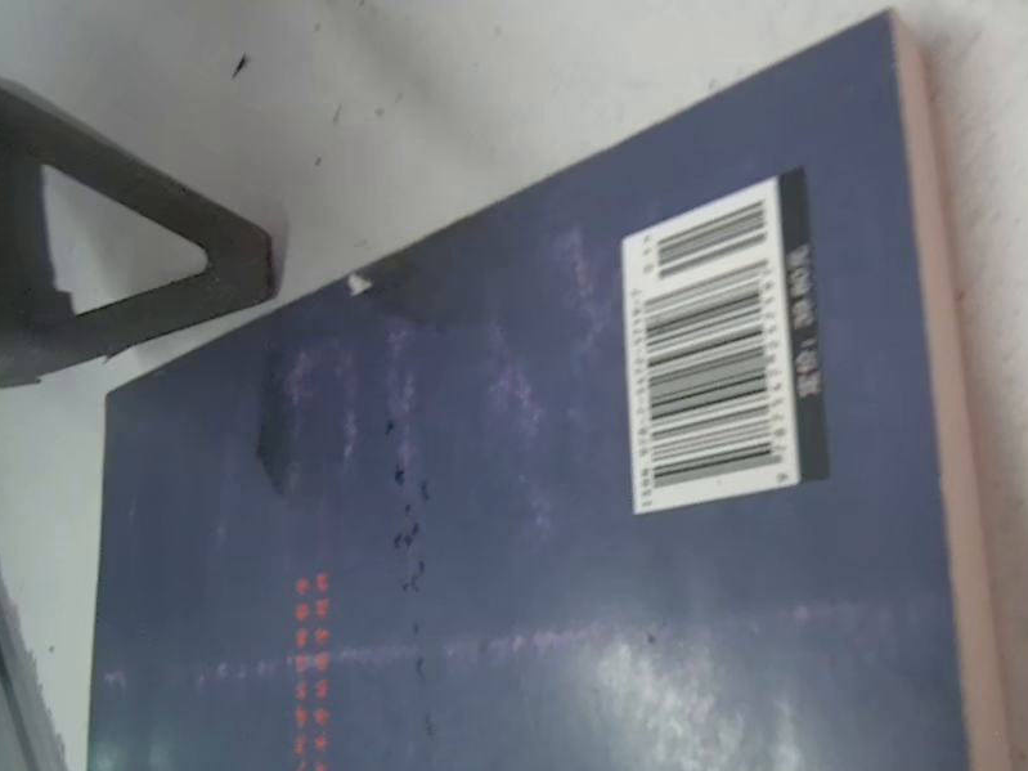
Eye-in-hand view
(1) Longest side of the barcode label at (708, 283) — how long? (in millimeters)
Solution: 38
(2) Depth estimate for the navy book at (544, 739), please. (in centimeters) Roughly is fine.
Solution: 12
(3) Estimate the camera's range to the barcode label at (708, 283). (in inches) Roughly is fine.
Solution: 5
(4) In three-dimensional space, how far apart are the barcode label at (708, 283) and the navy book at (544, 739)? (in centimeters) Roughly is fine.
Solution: 6
